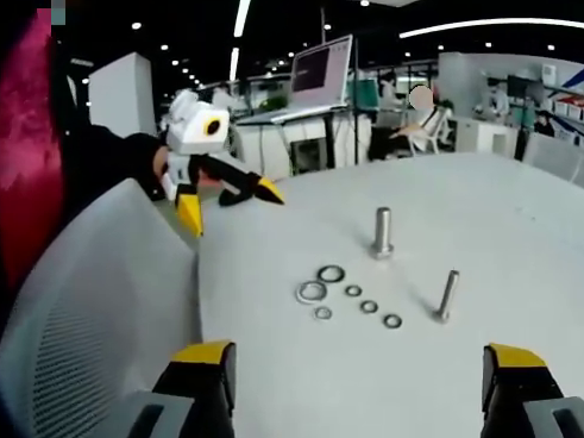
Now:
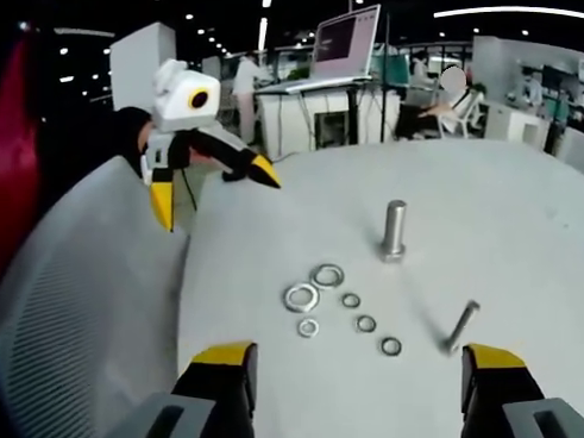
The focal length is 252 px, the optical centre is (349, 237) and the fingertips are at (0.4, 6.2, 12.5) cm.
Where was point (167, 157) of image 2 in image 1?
[188, 175]
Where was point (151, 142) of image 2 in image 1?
[171, 162]
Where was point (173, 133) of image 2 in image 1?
[189, 156]
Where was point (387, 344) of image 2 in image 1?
[389, 320]
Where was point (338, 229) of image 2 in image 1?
[335, 237]
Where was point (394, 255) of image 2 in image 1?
[384, 253]
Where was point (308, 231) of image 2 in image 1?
[309, 241]
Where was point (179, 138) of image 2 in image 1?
[192, 162]
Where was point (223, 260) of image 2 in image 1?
[237, 269]
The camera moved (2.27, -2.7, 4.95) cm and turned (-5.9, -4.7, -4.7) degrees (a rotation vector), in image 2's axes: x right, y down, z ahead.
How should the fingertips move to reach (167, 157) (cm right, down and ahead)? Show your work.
Same point in image 1: (188, 175)
Lens distortion: too large to triangulate
Estimated depth ≈ 18.4 cm
Right of the camera ≈ -17.3 cm
Down from the camera ≈ -7.5 cm
Offset = (right, down, depth) − fingertips = (-17.3, -7.5, 18.4) − (0.4, 6.2, 12.5) = (-17.7, -13.7, 5.9) cm
Between the fingers? no
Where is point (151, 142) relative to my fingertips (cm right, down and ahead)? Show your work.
Same point in image 1: (171, 162)
Lens distortion: too large to triangulate
Estimated depth ≈ 17.7 cm
Right of the camera ≈ -19.4 cm
Down from the camera ≈ -9.3 cm
Offset = (right, down, depth) − fingertips = (-19.4, -9.3, 17.7) − (0.4, 6.2, 12.5) = (-19.8, -15.5, 5.2) cm
Between the fingers? no
